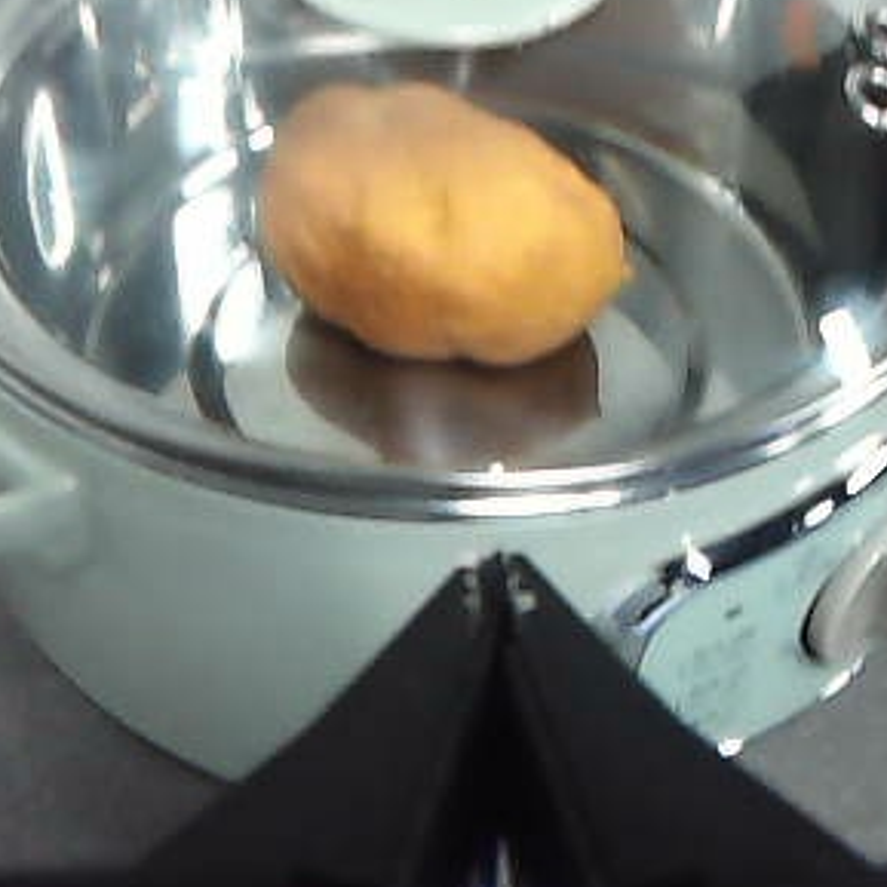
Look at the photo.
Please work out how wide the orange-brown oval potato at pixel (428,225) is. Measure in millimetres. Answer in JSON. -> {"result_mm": 64}
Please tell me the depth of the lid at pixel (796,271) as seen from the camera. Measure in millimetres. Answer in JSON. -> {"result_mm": 362}
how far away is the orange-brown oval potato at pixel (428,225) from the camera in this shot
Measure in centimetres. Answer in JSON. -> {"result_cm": 31.7}
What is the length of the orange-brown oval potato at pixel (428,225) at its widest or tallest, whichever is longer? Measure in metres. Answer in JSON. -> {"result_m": 0.089}
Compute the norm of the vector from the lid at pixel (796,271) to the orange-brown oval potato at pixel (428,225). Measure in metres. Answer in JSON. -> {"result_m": 0.104}
